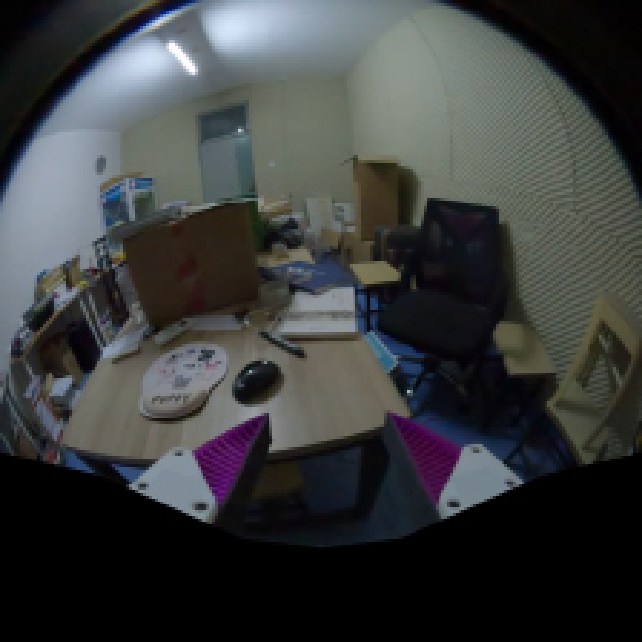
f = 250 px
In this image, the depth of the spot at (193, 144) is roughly 2891 mm.
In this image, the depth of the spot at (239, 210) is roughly 650 mm.
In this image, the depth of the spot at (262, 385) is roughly 435 mm.
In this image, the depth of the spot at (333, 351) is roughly 525 mm.
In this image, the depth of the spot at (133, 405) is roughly 403 mm.
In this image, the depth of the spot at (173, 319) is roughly 730 mm.
